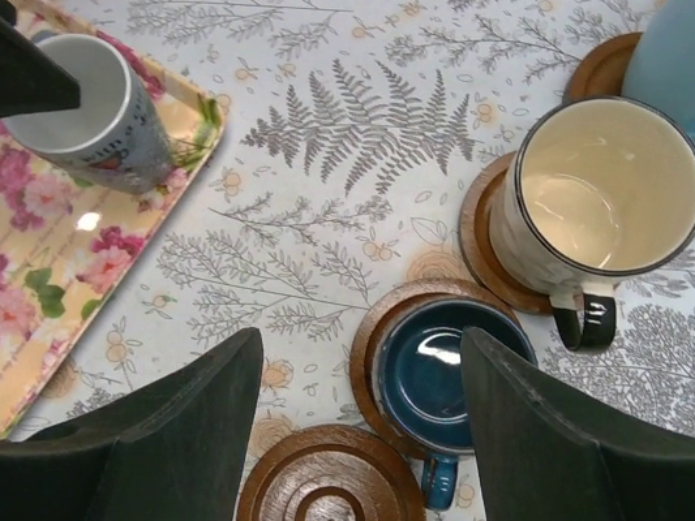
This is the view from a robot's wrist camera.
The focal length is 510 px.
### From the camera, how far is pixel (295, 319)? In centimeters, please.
32.6 centimeters.

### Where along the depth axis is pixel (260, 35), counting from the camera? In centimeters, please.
37.4 centimeters.

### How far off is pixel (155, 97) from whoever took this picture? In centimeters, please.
36.5 centimeters.

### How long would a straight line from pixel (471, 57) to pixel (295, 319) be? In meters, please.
0.218 meters.

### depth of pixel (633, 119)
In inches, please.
9.6 inches.

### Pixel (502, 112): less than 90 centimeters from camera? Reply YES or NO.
YES.

